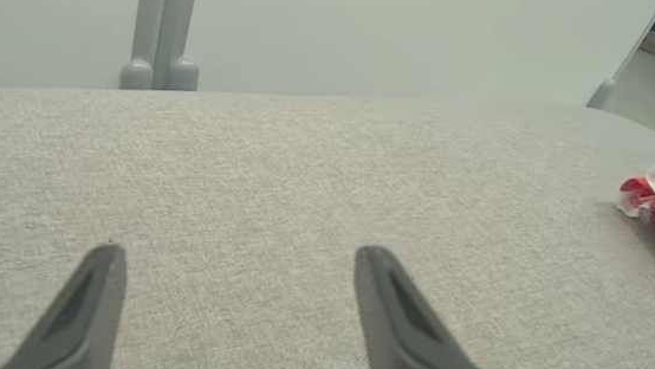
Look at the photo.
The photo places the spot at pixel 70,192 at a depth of 23.6cm.
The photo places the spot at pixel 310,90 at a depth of 87.0cm.
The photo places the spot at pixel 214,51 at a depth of 74.3cm.
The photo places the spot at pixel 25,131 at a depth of 27.0cm.
